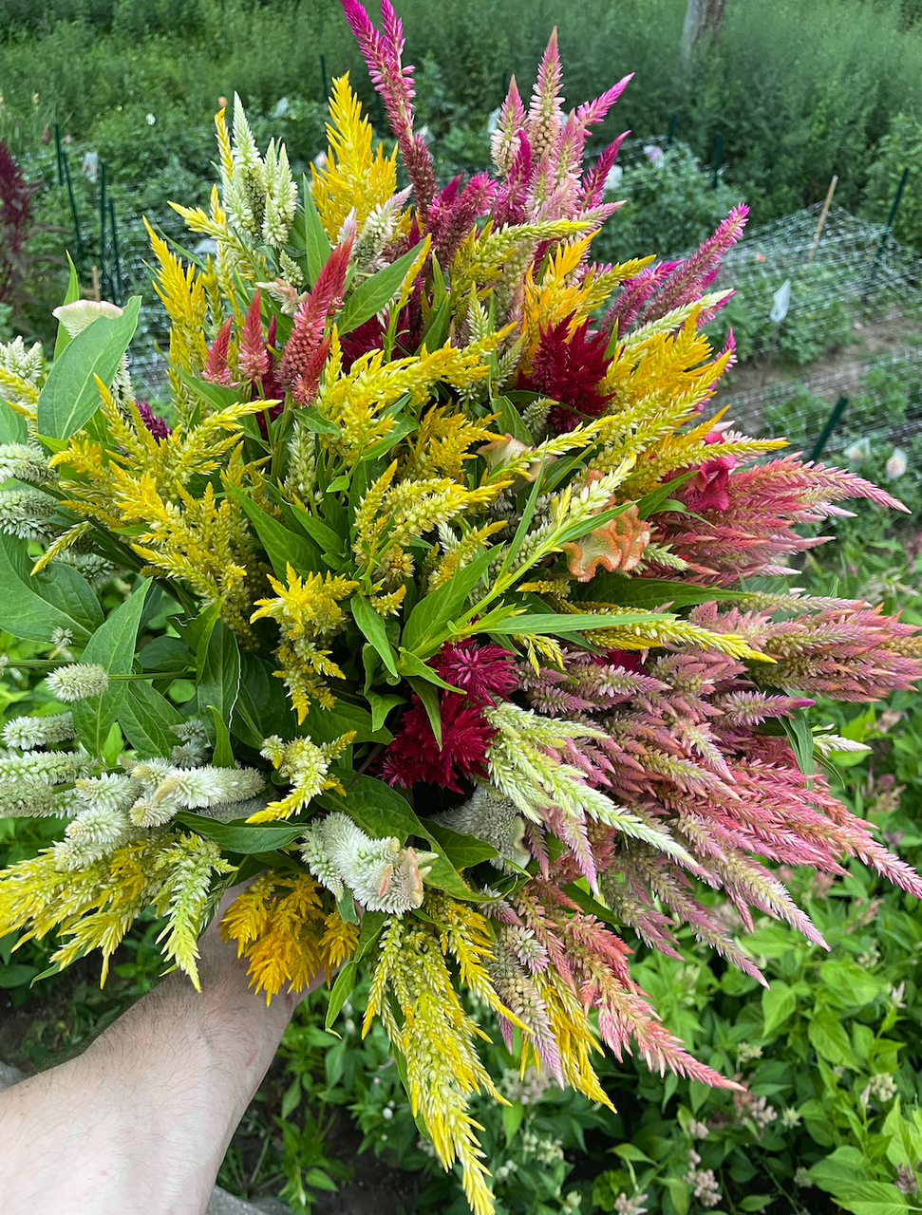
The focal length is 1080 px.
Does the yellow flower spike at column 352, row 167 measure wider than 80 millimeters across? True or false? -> False.
